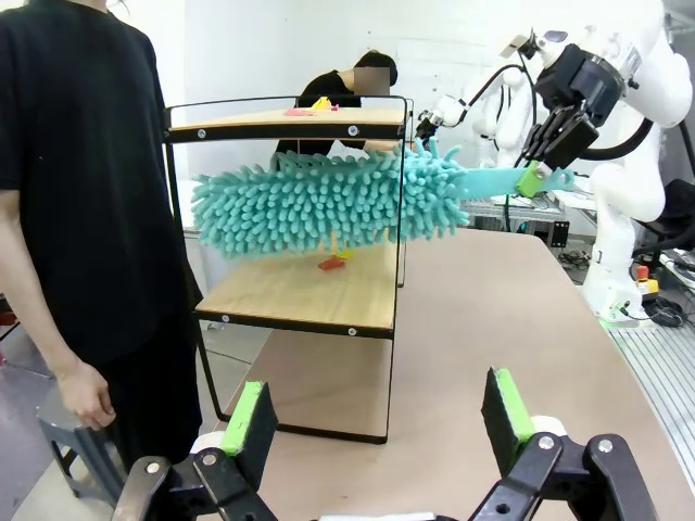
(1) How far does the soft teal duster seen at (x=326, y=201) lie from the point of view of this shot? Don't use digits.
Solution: Three hundred forty-nine millimetres.
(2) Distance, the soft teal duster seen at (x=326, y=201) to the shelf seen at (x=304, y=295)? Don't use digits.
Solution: One hundred seven millimetres.
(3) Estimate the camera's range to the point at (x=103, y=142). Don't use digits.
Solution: Four hundred sixty-one millimetres.
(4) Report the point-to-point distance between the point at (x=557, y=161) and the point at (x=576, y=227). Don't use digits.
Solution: Three thousand nine hundred five millimetres.
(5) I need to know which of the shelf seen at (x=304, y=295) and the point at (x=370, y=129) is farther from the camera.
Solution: The shelf seen at (x=304, y=295).
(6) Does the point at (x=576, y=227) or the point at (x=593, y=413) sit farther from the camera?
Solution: The point at (x=576, y=227).
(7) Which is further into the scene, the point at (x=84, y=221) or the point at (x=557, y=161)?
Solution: The point at (x=84, y=221).
